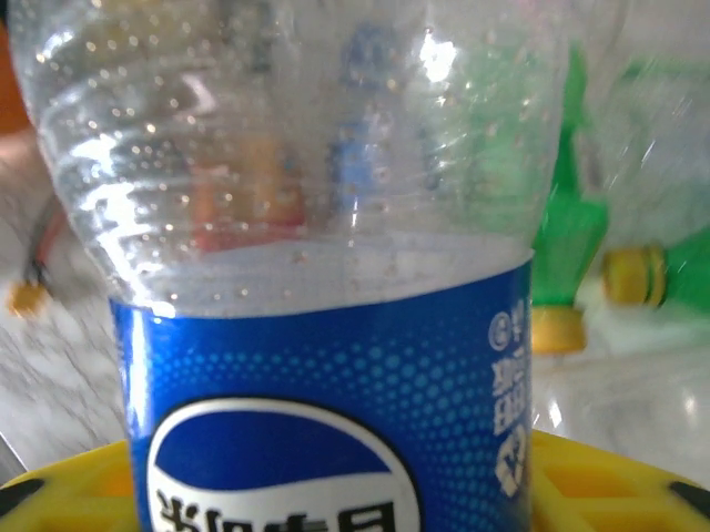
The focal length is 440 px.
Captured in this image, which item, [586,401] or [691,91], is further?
[691,91]

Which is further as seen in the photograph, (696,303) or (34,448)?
(34,448)

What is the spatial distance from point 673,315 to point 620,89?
0.136 metres

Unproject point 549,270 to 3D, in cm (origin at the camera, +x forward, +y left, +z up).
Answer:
(18.5, -8.3, -0.1)

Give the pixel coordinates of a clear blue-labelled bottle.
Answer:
(322, 366)

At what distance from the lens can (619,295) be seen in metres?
0.204

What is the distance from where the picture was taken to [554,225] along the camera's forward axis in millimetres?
182

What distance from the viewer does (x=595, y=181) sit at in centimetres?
18.3

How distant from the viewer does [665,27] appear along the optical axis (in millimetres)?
266

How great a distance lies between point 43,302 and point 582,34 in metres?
0.356

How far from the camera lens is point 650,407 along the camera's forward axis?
20.9 centimetres

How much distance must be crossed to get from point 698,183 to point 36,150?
1.276 feet

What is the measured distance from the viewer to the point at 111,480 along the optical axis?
2.63 inches

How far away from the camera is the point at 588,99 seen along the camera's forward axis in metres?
0.256

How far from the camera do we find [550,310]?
181mm

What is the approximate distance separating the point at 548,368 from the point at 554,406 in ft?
0.059

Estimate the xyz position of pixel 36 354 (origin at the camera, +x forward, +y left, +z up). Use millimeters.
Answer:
(234, 173, -46)

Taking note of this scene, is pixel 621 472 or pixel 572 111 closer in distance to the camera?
pixel 621 472
